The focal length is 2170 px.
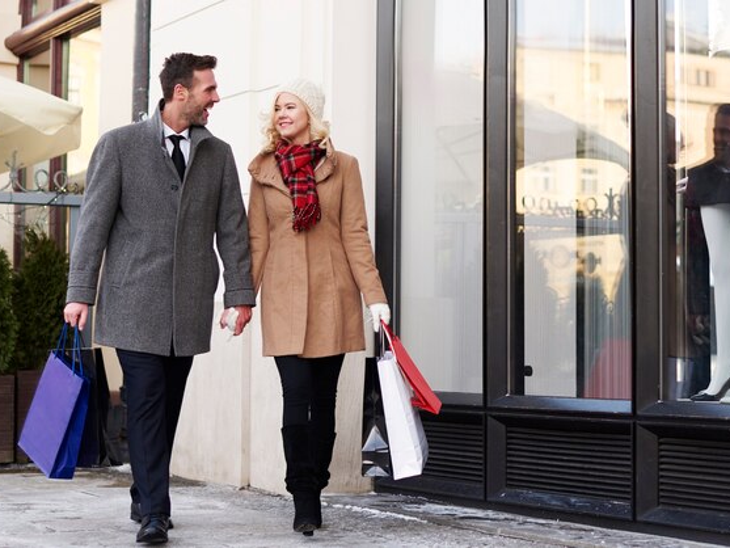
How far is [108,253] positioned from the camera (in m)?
8.27

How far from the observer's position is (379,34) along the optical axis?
10733 mm

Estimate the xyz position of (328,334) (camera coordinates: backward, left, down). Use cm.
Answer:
(-837, 14, 24)

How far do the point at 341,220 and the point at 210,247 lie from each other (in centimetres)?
57

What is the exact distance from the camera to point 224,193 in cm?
849

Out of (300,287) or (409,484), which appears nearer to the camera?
(300,287)

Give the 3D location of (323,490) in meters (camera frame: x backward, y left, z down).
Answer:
(-10.29, 0.20, 1.03)

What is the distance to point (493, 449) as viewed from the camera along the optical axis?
955 cm

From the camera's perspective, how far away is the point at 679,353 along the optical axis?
8491 mm

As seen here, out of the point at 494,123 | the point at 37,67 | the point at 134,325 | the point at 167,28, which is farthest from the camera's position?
the point at 37,67

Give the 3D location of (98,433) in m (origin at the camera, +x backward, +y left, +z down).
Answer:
(-8.40, 1.03, 0.62)

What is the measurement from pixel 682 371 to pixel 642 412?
22 centimetres

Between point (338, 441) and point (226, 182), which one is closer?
point (226, 182)

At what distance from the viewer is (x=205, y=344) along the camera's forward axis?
8.29 m

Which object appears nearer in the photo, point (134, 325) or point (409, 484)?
point (134, 325)

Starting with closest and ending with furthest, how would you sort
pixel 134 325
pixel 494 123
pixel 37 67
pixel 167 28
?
1. pixel 134 325
2. pixel 494 123
3. pixel 167 28
4. pixel 37 67

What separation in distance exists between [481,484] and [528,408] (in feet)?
1.72

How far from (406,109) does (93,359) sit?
8.72ft

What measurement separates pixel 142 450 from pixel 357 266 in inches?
46.3

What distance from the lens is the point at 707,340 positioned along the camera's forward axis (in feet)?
27.7

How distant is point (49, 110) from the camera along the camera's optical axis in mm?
12731

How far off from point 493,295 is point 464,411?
22.1 inches

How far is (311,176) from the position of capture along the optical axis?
332 inches
